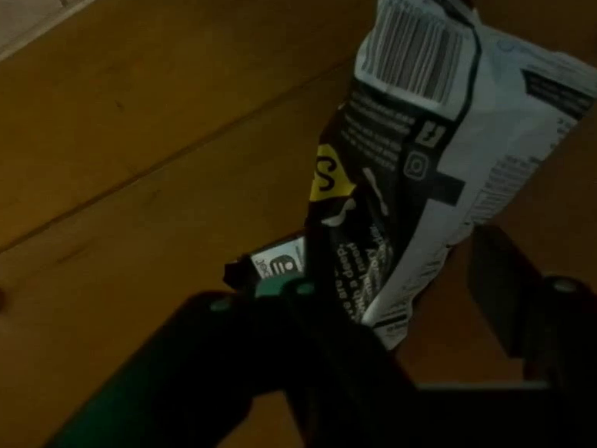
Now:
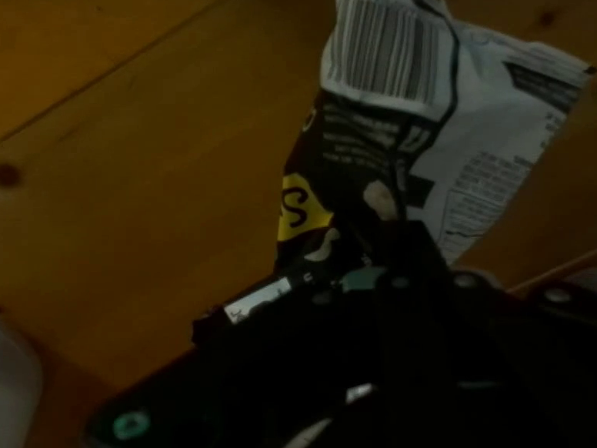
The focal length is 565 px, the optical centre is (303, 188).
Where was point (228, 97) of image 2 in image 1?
[270, 226]
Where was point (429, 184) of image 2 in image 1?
moved
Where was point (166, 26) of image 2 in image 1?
[199, 132]
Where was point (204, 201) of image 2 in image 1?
hidden
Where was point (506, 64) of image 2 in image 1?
moved
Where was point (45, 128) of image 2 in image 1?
[42, 247]
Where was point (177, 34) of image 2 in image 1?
[212, 142]
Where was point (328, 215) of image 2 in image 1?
moved
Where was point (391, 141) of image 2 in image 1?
moved
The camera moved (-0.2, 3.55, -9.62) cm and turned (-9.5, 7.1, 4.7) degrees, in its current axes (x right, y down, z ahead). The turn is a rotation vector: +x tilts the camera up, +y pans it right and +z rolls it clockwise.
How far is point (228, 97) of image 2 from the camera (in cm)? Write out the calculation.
Match in image 1: (270, 226)
Lens distortion: small
Without the rotation = (270, 226) rotated by (9.5, -7.1, -4.7) degrees = (198, 137)
Shift in y = 137 − 97 = 40 px
Pixels from centre = 137 − 188 = -51 px
Depth = (focal length × move down − pixels from centre × move ahead) / shift = (565 × 3.55 − (-51) × (-9.62)) / 40 = (2005.75 − 490.62) / 40 = 1515.13 / 40 = 37.9 cm
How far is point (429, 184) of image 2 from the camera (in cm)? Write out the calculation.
Match in image 1: it moved, so can't triangulate
Depth ≈ 16.8 cm
